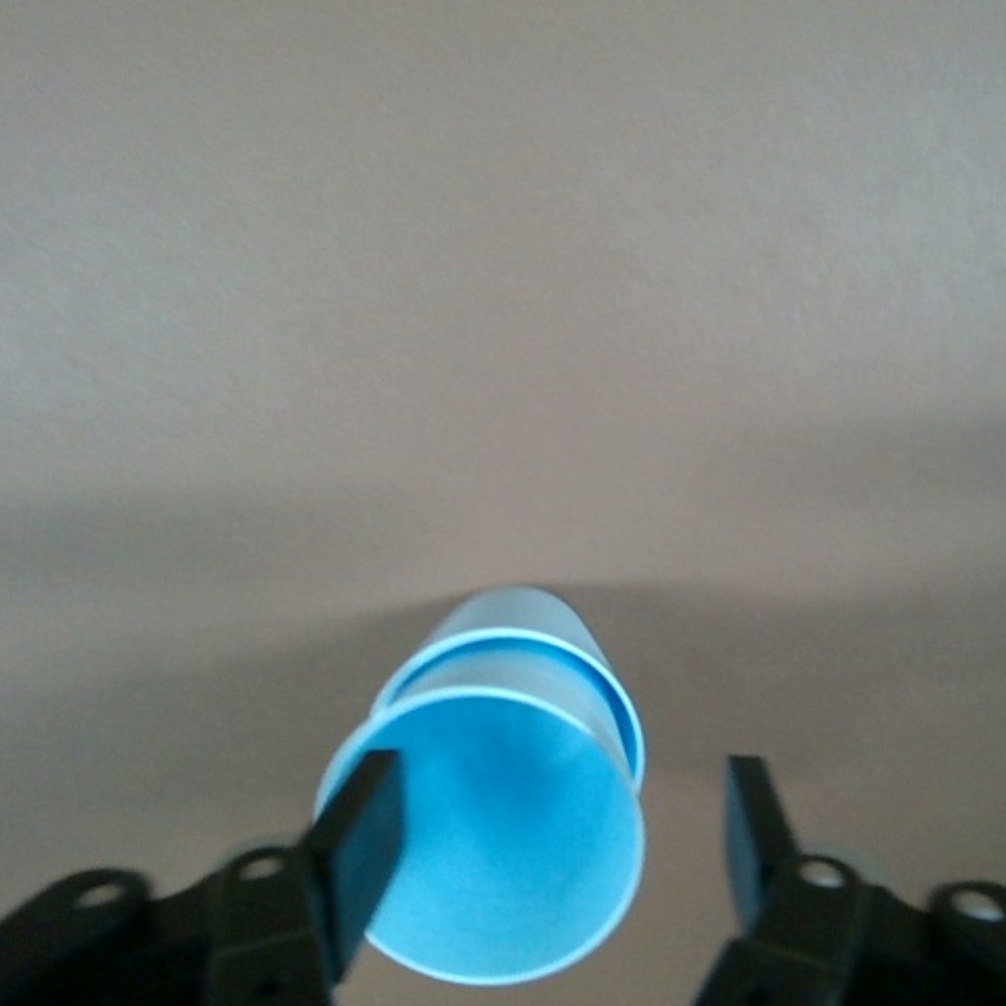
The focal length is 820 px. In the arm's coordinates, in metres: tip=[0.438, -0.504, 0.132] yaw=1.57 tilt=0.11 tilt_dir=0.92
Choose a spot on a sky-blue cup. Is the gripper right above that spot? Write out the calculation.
Sky-blue cup: at (512, 724)
Where the gripper would land: (554, 624)
Offset right in the image: about -0.016 m
Offset up in the image: about -0.023 m
Image right, in the arm's axes = (cos(yaw), sin(yaw)) = (cos(1.57), sin(1.57)) = (0.001, 1.000)
Image up, in the arm's axes = (-sin(yaw), cos(yaw)) = (-1.000, 0.001)
Move = offset right * image right + offset up * image up = -0.016 * (0.001, 1.000) + (-0.023) * (-1.000, 0.001) = (0.023, -0.016) m
Goal = tip + move = (0.438, -0.504) + (0.023, -0.016) = (0.461, -0.520) m
Distance to move = sqrt(0.023^2 + (-0.016)^2) = 0.028 m
Lined up (within 0.02 m)? 0.028 >= 0.02, so no
